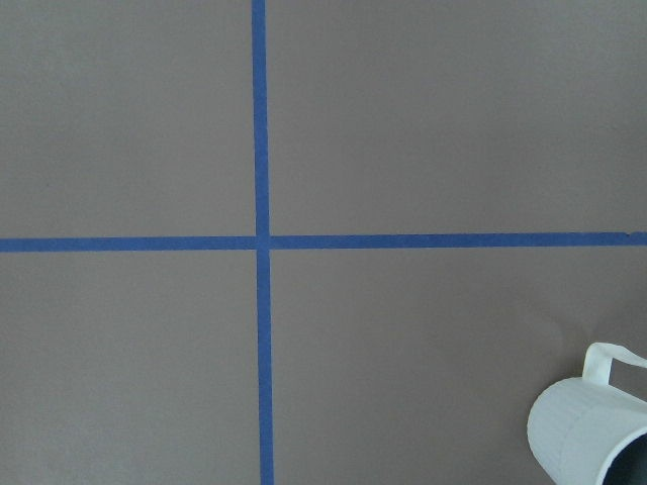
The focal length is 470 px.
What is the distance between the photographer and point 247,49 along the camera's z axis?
34.2 cm

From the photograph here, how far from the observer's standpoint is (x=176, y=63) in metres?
0.343

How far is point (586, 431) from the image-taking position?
0.898 ft

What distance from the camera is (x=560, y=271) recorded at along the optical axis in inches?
13.50

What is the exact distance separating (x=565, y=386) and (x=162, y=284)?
0.297m

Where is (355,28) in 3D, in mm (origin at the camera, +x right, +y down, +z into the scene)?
(23, -157, 340)

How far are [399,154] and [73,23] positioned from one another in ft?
0.844

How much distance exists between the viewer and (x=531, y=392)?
345mm

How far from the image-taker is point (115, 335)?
1.143ft

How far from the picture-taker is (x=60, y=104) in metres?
0.345

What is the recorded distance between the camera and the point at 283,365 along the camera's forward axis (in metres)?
0.347

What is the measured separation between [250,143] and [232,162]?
0.74 inches

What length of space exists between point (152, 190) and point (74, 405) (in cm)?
17.1

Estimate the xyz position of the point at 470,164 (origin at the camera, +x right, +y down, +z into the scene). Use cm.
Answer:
(10.6, -5.9, 34.2)

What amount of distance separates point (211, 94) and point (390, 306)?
20.3 centimetres

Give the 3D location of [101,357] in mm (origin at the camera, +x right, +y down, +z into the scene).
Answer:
(-165, 83, 349)

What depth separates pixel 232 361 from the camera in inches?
13.68

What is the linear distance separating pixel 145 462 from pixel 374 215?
0.822 feet
